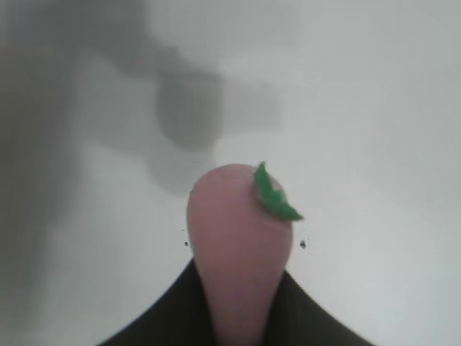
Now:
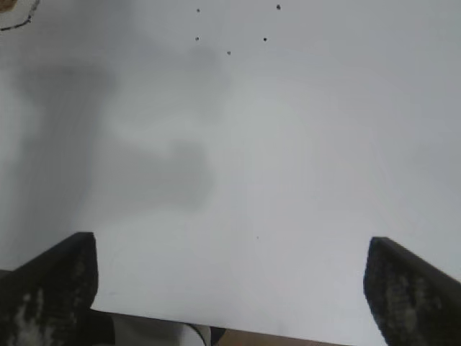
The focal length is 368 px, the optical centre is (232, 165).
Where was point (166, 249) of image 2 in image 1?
out of view
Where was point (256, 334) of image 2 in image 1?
out of view
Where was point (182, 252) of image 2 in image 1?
out of view
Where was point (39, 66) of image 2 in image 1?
out of view
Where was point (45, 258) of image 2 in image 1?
on the gripper
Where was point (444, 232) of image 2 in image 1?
out of view
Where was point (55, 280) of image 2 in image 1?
on the gripper
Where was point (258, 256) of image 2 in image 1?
out of view
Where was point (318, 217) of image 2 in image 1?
out of view
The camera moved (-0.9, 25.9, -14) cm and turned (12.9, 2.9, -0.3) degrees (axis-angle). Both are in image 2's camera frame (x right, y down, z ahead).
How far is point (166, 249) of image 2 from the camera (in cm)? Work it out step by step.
Match in image 1: out of view, so can't triangulate
Depth ≈ 32.1 cm
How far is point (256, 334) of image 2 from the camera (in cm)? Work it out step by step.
Match in image 1: out of view, so can't triangulate
Depth ≈ 30.8 cm
